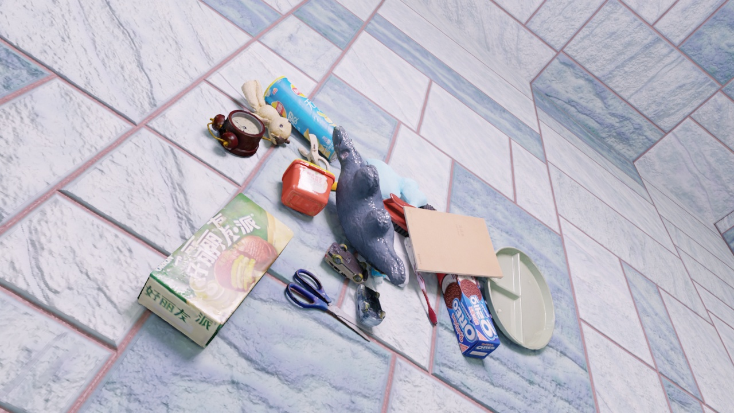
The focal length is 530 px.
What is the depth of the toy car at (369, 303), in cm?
90.8
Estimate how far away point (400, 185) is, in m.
1.180
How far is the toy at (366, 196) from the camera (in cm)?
99.8
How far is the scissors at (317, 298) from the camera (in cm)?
86.2
